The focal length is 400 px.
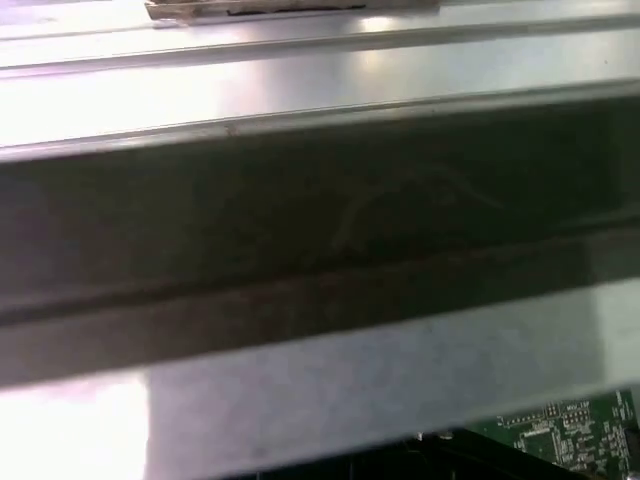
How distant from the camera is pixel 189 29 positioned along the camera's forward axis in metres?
0.206

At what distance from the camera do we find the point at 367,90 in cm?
21.5

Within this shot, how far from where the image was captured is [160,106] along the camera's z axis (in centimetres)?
20.1

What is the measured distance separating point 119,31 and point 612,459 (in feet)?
1.045

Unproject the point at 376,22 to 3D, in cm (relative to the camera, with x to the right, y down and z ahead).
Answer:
(3.1, -12.3, 21.7)

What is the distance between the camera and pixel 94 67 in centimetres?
19.8

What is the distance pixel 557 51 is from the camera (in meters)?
0.228

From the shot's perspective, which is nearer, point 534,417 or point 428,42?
point 534,417

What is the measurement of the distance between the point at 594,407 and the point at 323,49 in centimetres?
22.4

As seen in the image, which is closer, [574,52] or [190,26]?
[190,26]

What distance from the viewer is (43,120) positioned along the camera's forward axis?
192 millimetres

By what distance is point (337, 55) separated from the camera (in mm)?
215

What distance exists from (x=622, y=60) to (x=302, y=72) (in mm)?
191

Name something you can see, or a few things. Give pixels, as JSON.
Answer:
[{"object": "blurred metal wall", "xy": [320, 250]}]

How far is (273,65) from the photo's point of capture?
0.210 metres

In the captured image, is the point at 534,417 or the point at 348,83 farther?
the point at 348,83

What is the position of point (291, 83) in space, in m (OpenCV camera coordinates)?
(-0.015, -0.086, 0.210)

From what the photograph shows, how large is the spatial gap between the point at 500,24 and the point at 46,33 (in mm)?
243
